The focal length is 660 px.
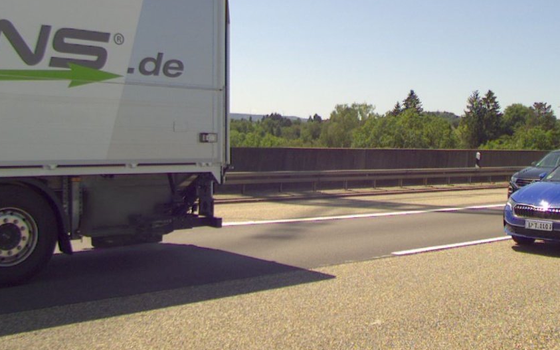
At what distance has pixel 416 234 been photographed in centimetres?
1122

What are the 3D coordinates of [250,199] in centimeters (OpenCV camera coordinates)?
(-78, 63, 1771)

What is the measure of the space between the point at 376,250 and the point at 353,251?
348 millimetres

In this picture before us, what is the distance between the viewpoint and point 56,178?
774 centimetres

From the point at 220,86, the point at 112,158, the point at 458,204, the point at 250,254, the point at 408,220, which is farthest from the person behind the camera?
the point at 458,204

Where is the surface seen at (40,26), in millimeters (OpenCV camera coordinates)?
(-2551, -1524, 7122)

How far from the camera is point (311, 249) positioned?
31.4 feet

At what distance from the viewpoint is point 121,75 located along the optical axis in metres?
7.72

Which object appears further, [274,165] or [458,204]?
[274,165]

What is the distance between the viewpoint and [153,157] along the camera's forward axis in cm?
800

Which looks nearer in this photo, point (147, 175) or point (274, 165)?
point (147, 175)

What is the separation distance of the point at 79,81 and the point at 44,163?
96 centimetres

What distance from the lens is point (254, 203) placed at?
17416mm

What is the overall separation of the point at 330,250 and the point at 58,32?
185 inches

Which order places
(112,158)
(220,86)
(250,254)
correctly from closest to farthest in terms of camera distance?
(112,158) < (220,86) < (250,254)

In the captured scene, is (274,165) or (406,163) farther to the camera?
(406,163)

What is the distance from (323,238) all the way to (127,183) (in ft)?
11.9

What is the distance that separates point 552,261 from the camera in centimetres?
862

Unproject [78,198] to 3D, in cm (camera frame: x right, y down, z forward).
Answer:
(-236, 26, 791)

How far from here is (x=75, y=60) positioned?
7.36 m

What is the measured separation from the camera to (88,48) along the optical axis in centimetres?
744

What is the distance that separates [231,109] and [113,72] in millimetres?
1674

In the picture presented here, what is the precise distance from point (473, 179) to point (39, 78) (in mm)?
21929
